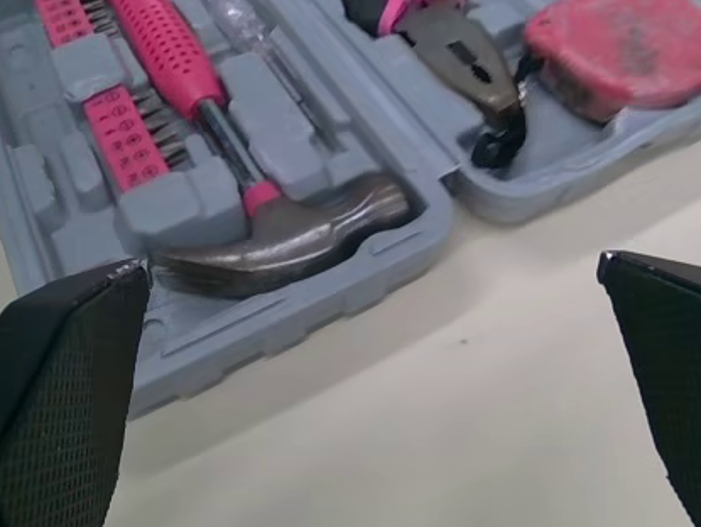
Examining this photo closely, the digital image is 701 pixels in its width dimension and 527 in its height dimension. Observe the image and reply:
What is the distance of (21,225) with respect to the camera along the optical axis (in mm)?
193

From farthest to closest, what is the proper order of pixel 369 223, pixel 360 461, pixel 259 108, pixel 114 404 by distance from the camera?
pixel 259 108 → pixel 369 223 → pixel 360 461 → pixel 114 404

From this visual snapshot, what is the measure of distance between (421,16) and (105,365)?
20.1 cm

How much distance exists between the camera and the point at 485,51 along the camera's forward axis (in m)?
0.231

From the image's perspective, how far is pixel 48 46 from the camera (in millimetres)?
248

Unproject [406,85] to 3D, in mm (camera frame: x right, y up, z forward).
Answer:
(19, 61, 224)

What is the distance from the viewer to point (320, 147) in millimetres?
214

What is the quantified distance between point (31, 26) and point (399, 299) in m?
0.186

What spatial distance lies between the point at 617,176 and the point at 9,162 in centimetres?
19.9

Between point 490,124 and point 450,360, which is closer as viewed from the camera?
point 450,360

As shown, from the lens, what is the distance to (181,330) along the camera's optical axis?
0.186 m

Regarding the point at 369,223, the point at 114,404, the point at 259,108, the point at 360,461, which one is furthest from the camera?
the point at 259,108

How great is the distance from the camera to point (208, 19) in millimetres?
251

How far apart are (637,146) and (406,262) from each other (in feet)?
0.269

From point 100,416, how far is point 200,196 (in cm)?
12.8

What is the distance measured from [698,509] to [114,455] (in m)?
0.071

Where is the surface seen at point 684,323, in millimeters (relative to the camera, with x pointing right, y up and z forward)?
(40, -7, 82)

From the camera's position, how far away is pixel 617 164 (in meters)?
0.223

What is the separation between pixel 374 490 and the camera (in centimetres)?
16.8

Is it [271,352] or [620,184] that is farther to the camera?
[620,184]

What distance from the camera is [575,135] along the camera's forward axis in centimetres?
22.7

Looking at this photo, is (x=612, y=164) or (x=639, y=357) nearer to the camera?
(x=639, y=357)

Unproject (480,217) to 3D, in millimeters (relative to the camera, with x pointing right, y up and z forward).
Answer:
(42, 15, 215)
